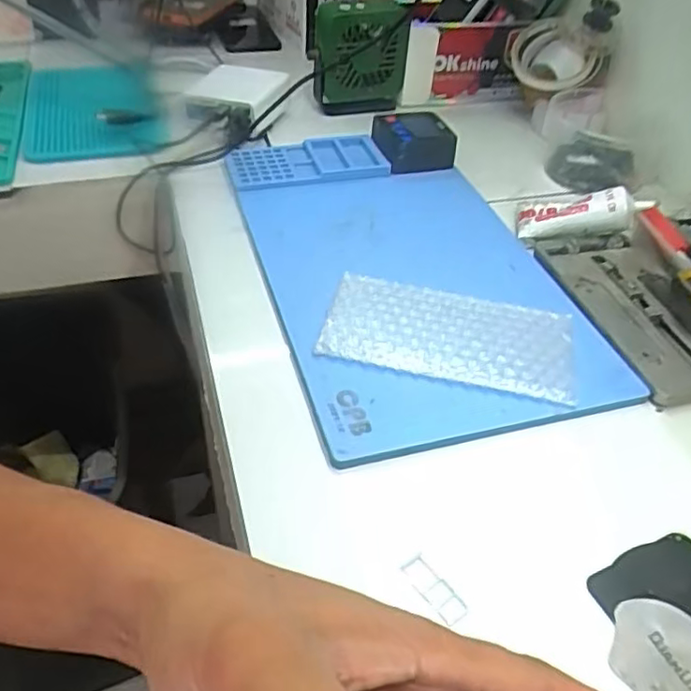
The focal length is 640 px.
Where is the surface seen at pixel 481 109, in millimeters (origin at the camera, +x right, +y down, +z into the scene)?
(162, -281, 754)

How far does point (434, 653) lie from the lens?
0.194m

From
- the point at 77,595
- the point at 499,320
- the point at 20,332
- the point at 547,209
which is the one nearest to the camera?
the point at 77,595

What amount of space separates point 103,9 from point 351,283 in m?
0.505

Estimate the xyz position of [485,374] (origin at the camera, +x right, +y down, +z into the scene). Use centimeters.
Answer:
(9.0, 1.8, 40.8)

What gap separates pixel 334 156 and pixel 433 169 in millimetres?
96

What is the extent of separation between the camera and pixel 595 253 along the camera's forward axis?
520 millimetres

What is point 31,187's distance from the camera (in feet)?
1.858

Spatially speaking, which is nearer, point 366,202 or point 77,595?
point 77,595

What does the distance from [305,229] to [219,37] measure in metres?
0.412

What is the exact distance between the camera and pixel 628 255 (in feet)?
1.712

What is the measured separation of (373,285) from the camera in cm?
46.2

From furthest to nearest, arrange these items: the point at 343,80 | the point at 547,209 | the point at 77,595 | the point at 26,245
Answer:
the point at 343,80 → the point at 26,245 → the point at 547,209 → the point at 77,595

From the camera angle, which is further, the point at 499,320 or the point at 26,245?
the point at 26,245

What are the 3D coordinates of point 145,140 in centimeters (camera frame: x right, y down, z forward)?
(-19.1, -19.6, 60.8)

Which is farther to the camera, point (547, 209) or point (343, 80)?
point (343, 80)

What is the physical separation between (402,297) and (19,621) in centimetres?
30.4

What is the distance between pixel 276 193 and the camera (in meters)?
0.568

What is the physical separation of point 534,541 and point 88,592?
3.369 ft

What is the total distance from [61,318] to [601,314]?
74.3cm

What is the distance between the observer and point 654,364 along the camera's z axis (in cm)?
43.1

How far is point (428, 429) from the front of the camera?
0.381 m

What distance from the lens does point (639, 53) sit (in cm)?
64.3
